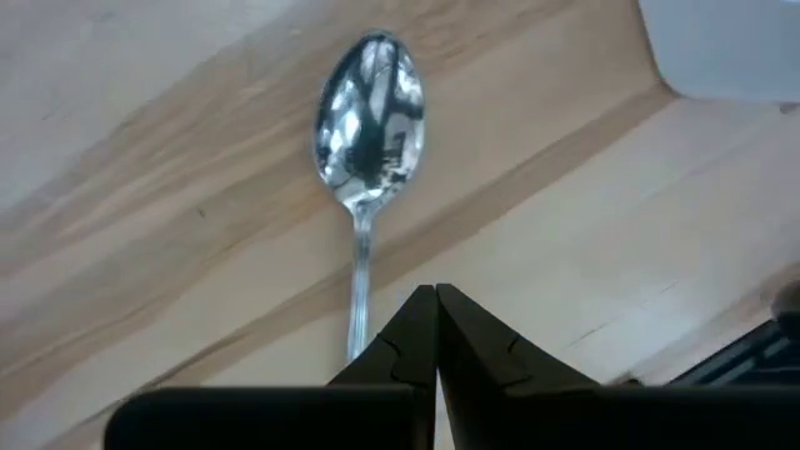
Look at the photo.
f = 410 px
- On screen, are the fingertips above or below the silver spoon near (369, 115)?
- below
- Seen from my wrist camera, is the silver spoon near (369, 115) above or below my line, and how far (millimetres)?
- 45 mm up
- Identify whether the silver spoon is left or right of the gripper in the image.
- left
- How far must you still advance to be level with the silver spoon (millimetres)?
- 44 mm
